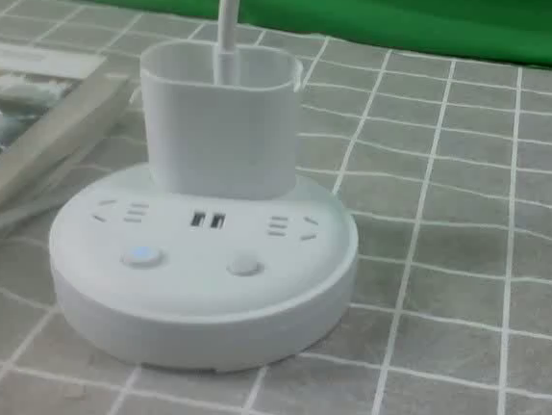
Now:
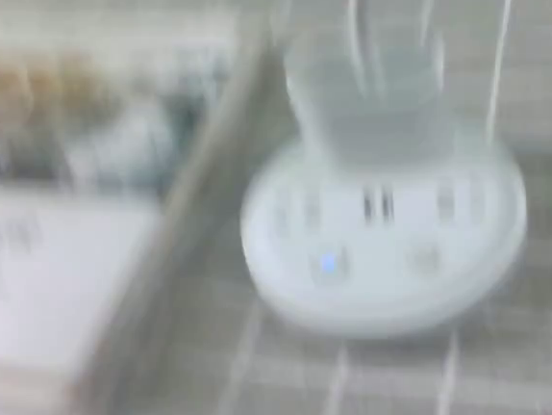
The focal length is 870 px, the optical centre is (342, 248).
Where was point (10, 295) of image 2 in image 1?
out of view
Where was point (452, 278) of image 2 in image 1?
[271, 293]
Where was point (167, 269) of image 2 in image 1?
out of view
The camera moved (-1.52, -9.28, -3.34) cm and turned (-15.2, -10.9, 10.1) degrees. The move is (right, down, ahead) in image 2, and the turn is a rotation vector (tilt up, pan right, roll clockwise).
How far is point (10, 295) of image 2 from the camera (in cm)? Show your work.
Match in image 1: out of view, so can't triangulate
Depth ≈ 43.1 cm
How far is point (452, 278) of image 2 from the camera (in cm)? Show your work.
Match in image 1: (271, 293)
Lens distortion: small
Corrected for the turn = (271, 293) rotated by (15.2, 10.9, -10.1) degrees = (426, 57)
Disparity in y = 57 − 278 = -221 px
Pixels from centre = 57 − 248 = -191 px
Depth = (focal length × move down − pixels from centre × move ahead) / disparity = (870 × (-9.28) − (-191) × (-3.34)) / (-221) = (-8073.6 − 637.94) / (-221) = -8711.54 / (-221) = 39.4 cm
